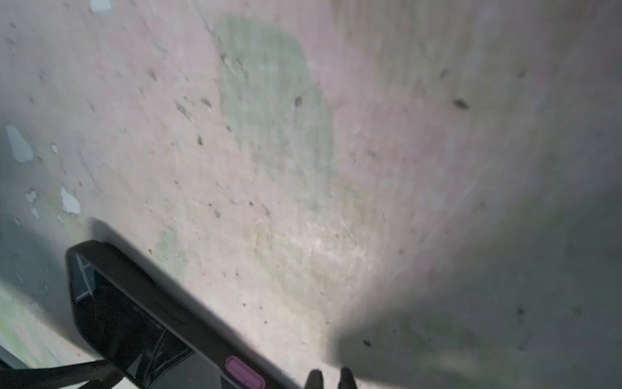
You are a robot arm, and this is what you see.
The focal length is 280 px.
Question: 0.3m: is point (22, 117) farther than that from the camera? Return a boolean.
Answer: false

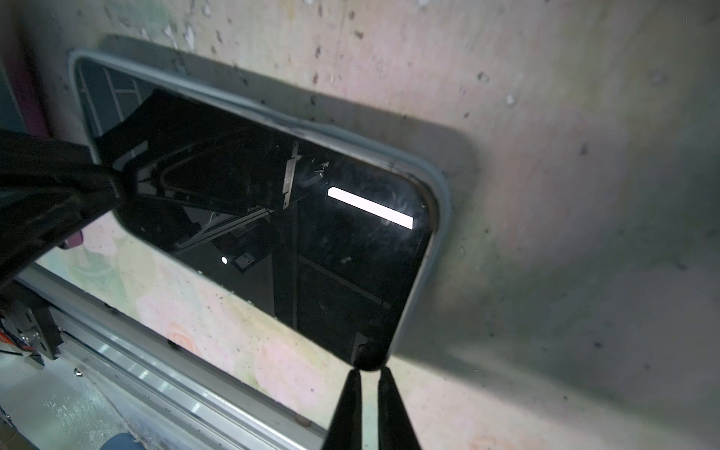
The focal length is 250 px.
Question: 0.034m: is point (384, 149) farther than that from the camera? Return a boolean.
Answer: true

